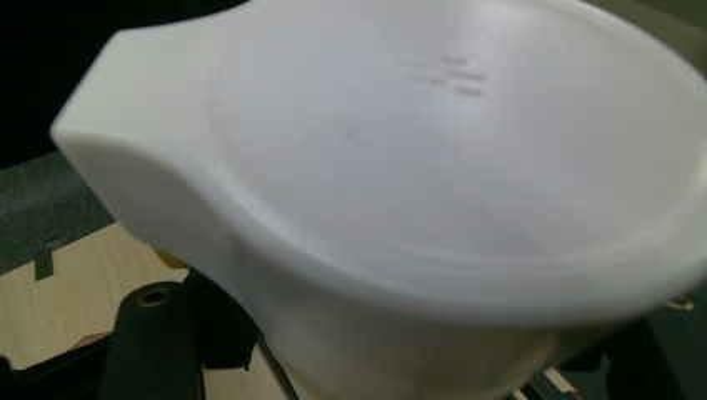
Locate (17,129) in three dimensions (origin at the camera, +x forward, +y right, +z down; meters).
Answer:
(1.167, -1.086, -0.228)

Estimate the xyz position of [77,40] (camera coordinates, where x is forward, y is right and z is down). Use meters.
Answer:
(1.059, -0.811, -0.468)

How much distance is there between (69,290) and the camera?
0.425m

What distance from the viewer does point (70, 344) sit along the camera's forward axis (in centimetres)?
39.0

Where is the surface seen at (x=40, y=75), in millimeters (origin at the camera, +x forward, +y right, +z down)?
(1084, -940, -373)

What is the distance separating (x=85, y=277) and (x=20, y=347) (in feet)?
0.285

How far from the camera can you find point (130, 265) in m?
0.450

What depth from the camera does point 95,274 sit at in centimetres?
44.0

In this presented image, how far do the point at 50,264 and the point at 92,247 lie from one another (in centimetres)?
4.6

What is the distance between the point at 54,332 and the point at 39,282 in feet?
0.238

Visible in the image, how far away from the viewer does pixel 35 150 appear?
4.093ft

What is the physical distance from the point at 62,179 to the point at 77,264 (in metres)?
1.112

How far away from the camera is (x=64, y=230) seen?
1173mm

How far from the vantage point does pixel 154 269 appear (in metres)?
0.450

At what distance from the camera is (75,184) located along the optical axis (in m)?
1.285

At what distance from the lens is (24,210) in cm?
120.4
